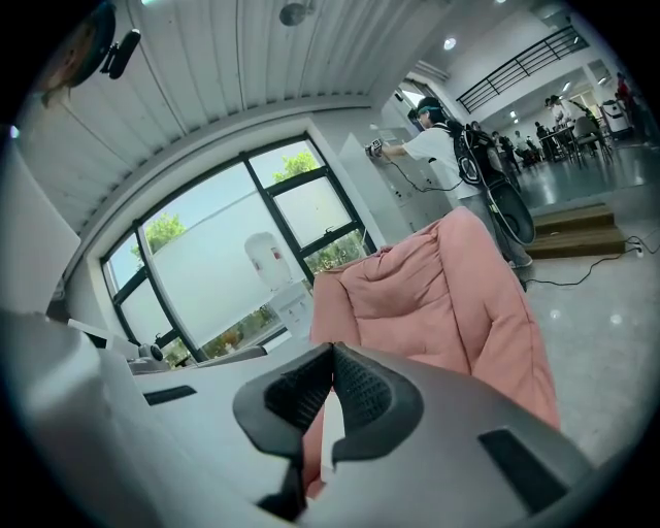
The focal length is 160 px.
How much distance separates the camera from the spot at pixel [372, 207]? (Unit: centimeters) Reply in plain English.
=> Roughly 176 centimetres.
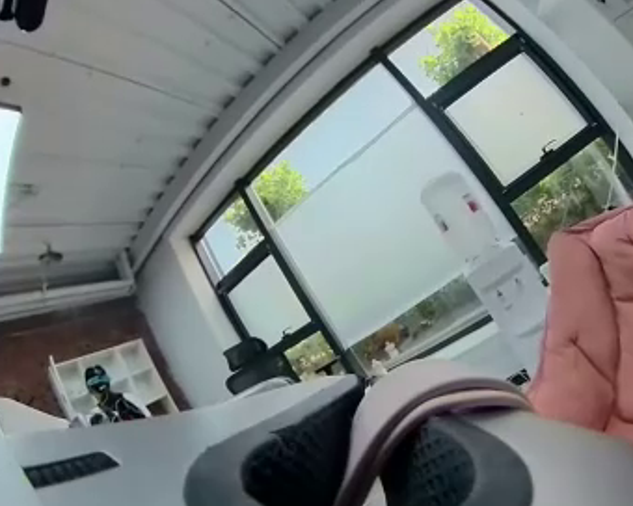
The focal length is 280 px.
How much distance separates the camera from the spot at pixel [233, 372]? (Unit: centimeters) Reply in plain English.
=> Roughly 198 centimetres.
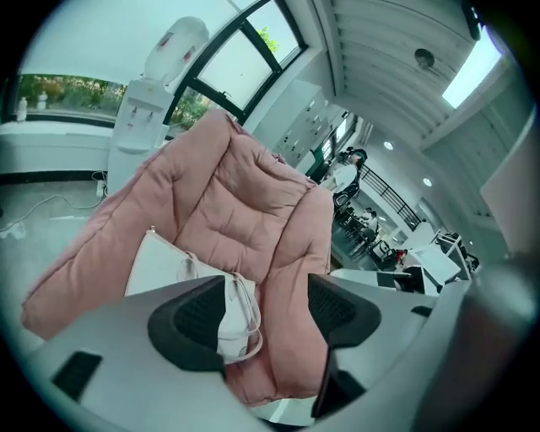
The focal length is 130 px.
How much distance separates the camera from the spot at pixel [303, 98]? (Unit: centimeters) Reply in plain English.
=> Roughly 123 centimetres.
